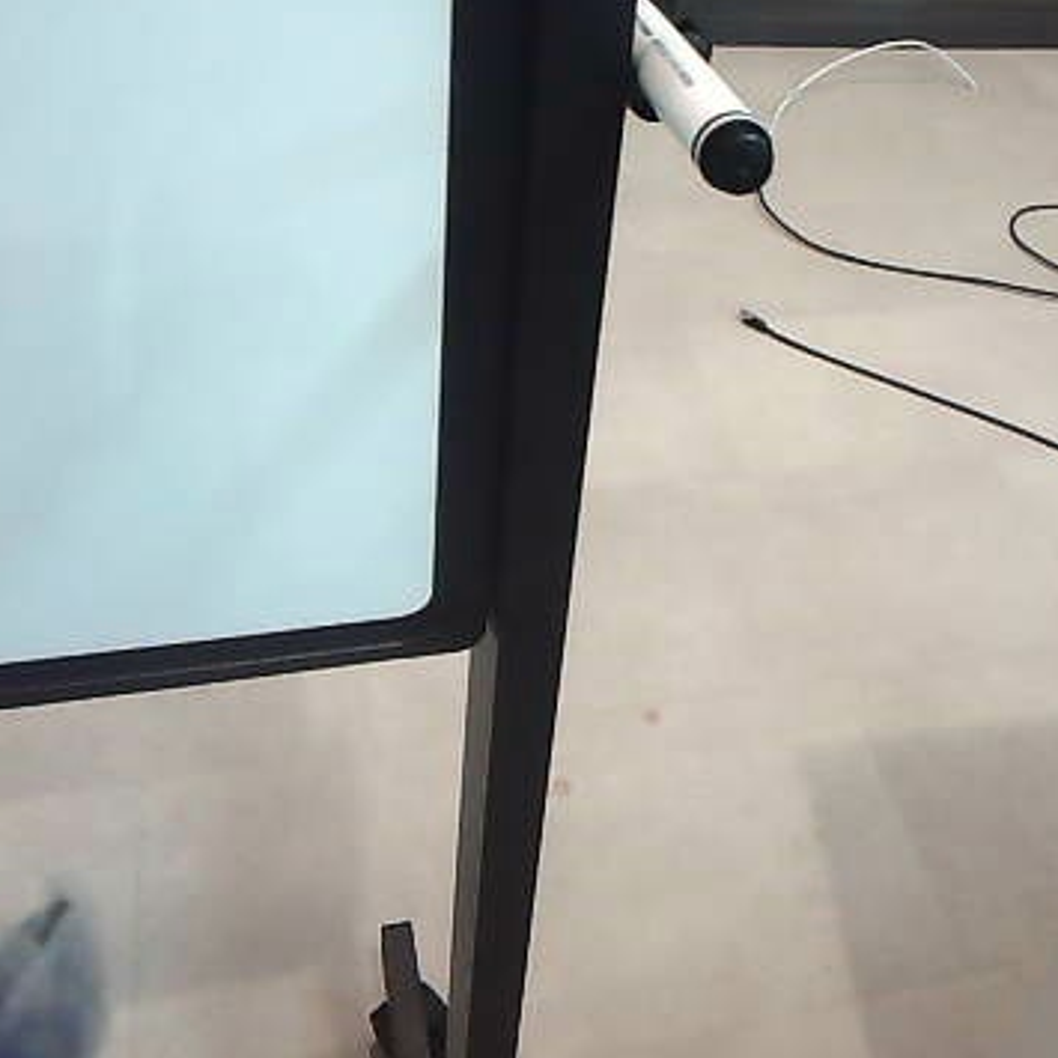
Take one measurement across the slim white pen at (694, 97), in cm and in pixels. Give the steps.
Physical span ≈ 1.6 cm
Opposite edges: (665, 126), (718, 74)
Apparent span = √((718 - 665)² + (126 - 74)²) = 74 px
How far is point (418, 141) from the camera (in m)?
0.299
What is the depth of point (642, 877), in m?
1.071
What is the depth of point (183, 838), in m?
1.089
